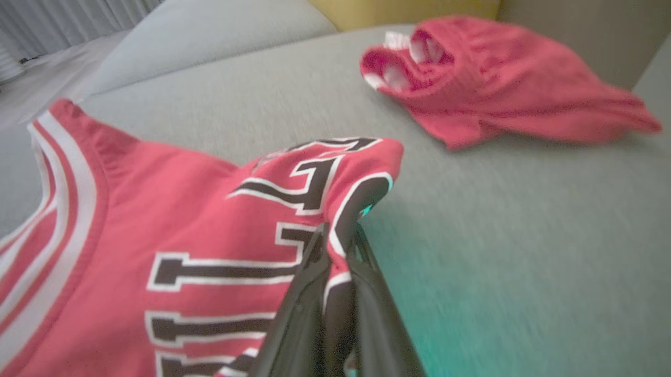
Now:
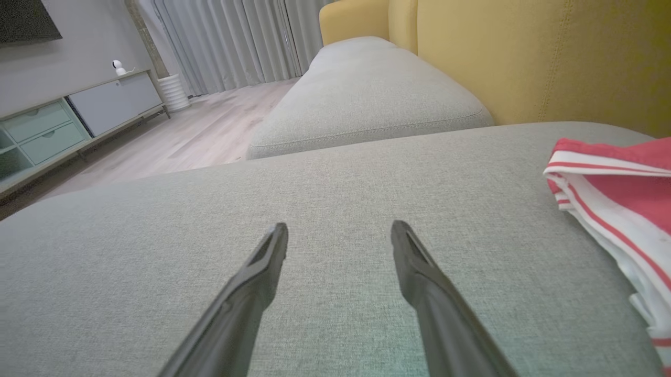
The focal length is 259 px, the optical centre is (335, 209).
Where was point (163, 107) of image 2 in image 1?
out of view
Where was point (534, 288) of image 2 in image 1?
[290, 141]
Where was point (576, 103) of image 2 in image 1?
[400, 11]
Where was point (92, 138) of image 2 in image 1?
out of view
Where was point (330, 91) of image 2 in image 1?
[174, 21]
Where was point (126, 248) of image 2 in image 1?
out of view
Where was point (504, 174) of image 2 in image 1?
[302, 68]
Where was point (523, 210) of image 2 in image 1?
[305, 91]
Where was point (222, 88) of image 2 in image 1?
[66, 44]
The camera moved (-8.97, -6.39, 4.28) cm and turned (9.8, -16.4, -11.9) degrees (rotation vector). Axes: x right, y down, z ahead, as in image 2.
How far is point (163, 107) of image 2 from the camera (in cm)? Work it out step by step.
In image 1: out of view, so can't triangulate
Estimated depth ≈ 263.0 cm
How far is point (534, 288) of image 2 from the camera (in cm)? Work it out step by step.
In image 1: (290, 141)
Lens distortion: small
Without the rotation = (290, 141) rotated by (-9.8, 16.4, 11.9) degrees = (375, 187)
Disparity in x = 375 - 534 = -159 px
Pixels from centre = 375 - 335 = 40 px
Depth = (focal length × move right - pixels from centre × move ahead) / disparity = (259 × (-8.97) - 40 × 4.28) / (-159) = (-2323.23 - 171.2) / (-159) = -2494.43 / (-159) = 15.7 cm
